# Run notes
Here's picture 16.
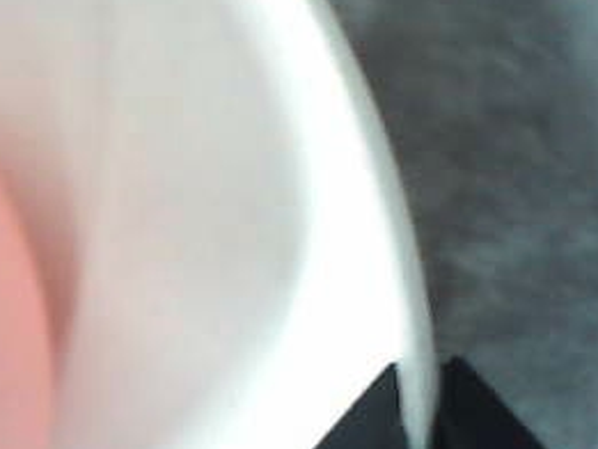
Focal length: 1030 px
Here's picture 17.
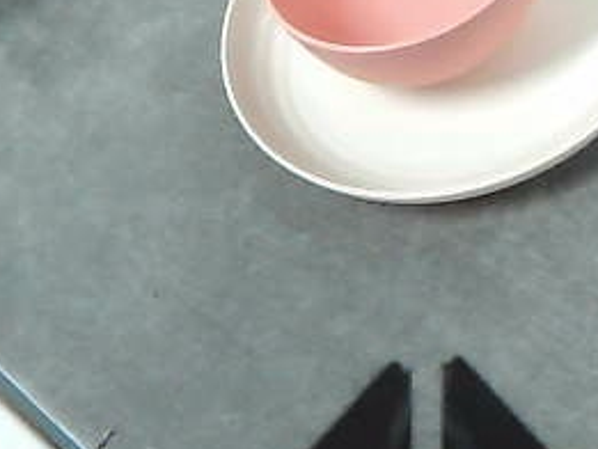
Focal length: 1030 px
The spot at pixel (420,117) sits 42 cm from the camera.
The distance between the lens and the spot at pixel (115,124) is 48 cm.
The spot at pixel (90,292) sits 44 cm from the camera.
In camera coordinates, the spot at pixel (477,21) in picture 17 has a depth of 37 cm.
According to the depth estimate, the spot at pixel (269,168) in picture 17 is 44 cm from the camera.
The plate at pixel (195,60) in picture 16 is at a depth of 14 cm.
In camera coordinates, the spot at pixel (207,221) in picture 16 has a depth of 14 cm.
